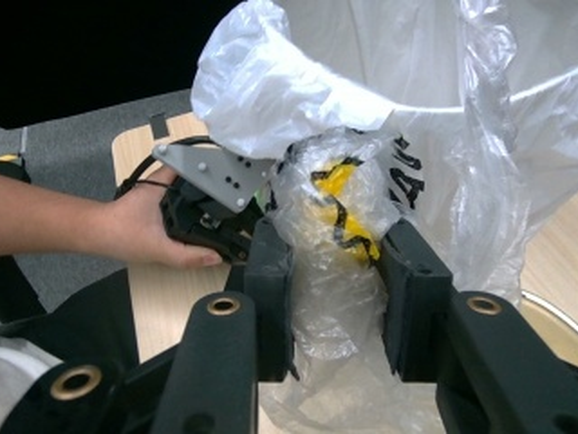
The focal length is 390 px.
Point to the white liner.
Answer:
[492, 116]

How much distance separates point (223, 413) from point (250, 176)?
0.236 m

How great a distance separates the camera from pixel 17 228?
0.337 m

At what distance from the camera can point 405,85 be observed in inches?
14.56

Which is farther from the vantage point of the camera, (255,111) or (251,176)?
(251,176)

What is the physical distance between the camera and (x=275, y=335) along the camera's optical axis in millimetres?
81

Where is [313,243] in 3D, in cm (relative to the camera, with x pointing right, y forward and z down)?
(0.6, 9.0, 0.6)

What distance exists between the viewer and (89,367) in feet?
0.215

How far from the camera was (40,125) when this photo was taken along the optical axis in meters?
1.528

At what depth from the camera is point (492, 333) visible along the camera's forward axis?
0.065 metres

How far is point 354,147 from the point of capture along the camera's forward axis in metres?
0.097

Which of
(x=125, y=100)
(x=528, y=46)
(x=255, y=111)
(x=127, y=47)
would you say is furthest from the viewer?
(x=125, y=100)

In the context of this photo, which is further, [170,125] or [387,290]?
[170,125]

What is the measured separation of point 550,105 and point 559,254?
27.2 centimetres

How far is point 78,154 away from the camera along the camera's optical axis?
1425mm

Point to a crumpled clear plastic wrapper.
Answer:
(338, 225)

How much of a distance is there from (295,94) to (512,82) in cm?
20.6

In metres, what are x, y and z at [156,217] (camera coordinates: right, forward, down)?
(-0.110, 0.327, 0.001)

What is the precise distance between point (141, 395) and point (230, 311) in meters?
0.020
